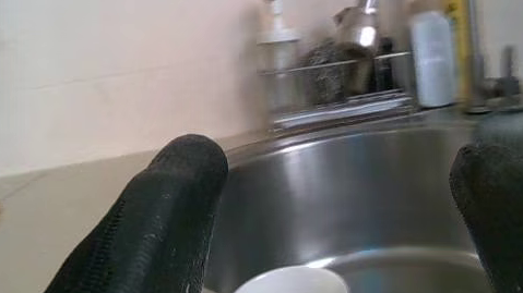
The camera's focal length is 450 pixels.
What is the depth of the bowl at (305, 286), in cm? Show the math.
Real span ≈ 11.2 cm
Endpoints: (246, 282), (349, 290)
Span in the image = √((349 - 246)² + (290 - 282)²) = 103 px
Depth = focal length · real span / span in the image = 450 · 11.2 / 103 = 48.9 cm
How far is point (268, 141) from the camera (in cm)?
58.3
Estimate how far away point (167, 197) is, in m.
0.072
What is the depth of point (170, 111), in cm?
63.9
